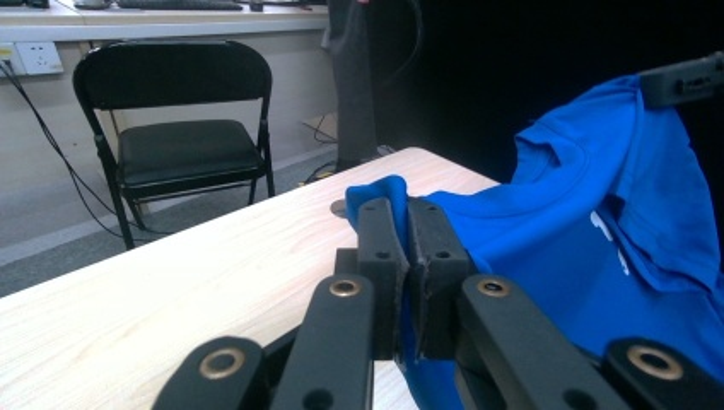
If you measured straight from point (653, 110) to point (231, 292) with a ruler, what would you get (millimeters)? 380 mm
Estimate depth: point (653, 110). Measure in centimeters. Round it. 25 cm
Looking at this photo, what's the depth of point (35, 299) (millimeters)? 341 mm
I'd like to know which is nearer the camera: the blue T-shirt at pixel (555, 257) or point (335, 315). point (335, 315)
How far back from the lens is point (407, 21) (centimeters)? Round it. 133 cm
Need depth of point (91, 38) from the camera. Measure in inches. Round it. 43 in
